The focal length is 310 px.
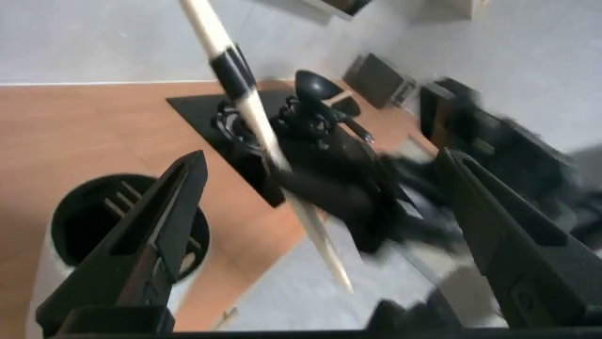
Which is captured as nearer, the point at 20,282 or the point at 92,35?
the point at 20,282

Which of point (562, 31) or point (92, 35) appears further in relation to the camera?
point (562, 31)

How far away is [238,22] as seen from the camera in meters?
0.868

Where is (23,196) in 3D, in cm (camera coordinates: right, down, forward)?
(-40.9, 3.1, 43.9)

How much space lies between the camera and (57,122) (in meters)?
0.568

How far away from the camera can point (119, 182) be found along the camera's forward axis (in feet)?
1.011

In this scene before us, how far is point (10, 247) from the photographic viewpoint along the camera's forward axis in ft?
1.270

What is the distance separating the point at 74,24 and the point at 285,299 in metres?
1.366

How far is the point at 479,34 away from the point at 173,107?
1.651m

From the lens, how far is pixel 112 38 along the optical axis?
680mm

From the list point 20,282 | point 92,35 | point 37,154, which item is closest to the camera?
point 20,282

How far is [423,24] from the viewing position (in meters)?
1.732

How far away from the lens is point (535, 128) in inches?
64.24

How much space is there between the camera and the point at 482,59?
5.446 ft

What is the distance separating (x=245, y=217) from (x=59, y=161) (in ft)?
1.165

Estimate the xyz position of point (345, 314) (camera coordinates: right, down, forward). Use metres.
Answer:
(0.240, 0.752, 1.628)

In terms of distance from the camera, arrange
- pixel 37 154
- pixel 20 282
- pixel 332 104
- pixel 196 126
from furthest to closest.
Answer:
pixel 332 104, pixel 196 126, pixel 37 154, pixel 20 282

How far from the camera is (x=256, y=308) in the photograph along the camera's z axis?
4.635ft

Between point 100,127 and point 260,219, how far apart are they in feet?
1.278

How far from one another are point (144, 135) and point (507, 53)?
1.808 metres

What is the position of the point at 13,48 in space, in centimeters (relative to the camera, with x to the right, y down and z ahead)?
(-53.9, -23.8, 55.9)

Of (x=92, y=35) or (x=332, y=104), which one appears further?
(x=332, y=104)

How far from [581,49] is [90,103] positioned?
205.2 cm
